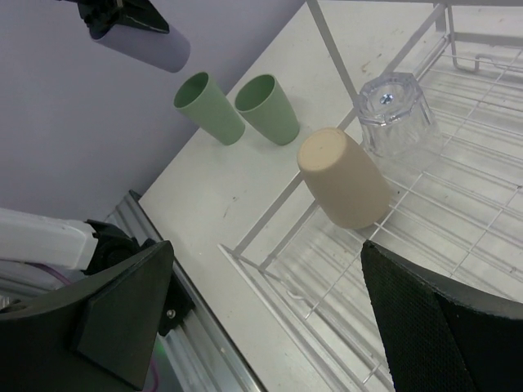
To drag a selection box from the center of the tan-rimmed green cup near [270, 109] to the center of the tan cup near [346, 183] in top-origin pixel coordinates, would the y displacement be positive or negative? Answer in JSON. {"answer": "positive"}
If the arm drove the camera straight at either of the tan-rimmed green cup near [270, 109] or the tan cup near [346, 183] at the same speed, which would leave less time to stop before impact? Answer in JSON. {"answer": "the tan cup"}
